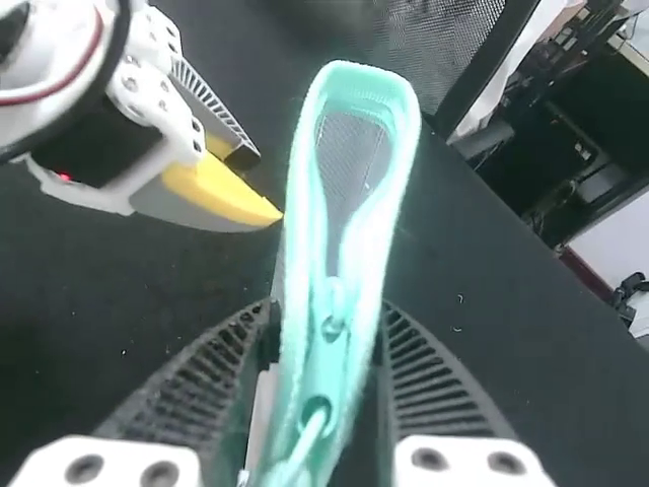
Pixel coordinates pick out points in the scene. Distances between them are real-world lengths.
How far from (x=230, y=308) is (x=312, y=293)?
0.672 ft

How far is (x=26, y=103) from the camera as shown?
116mm

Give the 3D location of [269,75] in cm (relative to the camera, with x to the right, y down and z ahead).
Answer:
(-5.1, -16.8, 48.0)

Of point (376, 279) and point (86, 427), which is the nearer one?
point (376, 279)

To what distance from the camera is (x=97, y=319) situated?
0.917ft

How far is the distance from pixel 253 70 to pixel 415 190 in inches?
8.12

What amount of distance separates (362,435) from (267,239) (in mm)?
155

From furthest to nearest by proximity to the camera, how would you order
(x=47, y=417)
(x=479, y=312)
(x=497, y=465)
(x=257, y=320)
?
(x=479, y=312) → (x=47, y=417) → (x=257, y=320) → (x=497, y=465)

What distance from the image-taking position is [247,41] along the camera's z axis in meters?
0.501

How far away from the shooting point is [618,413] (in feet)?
1.319

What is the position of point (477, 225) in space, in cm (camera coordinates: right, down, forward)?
(16.2, -1.2, 47.0)

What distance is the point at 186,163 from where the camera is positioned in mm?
146

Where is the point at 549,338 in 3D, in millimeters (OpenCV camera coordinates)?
(209, 91, 419)

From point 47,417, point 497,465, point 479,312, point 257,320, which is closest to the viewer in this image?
point 497,465

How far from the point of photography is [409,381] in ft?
0.312

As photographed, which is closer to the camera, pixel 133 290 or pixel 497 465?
pixel 497 465

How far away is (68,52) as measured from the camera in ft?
0.384

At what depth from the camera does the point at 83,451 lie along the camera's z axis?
74 millimetres

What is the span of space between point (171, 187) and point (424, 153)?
1.324ft

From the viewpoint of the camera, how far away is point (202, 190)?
157 mm

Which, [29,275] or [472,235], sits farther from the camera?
[472,235]

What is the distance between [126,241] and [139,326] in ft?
0.203

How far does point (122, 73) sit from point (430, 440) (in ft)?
0.384
